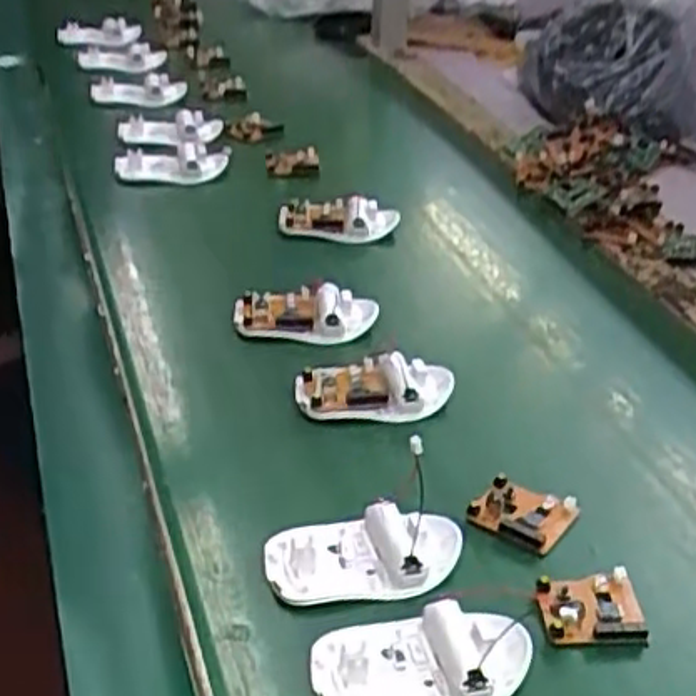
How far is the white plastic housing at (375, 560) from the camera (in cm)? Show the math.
Edges: (263, 559), (463, 545)
True size ≈ 10.0 cm
Size in the image = sqrt((463 - 263)^2 + (559 - 545)^2) = 200 px
Focal length ≈ 980 px
Distance from the camera = focal length * true size / size in the image = 980 * 10.0 / 200 = 49.0 cm
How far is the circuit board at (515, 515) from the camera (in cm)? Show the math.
Edges: (474, 498), (562, 538)
True size ≈ 5.3 cm
Size in the image = sqrt((562 - 474)^2 + (538 - 498)^2) = 97 px
Distance from the camera = focal length * true size / size in the image = 980 * 5.3 / 97 = 53.5 cm
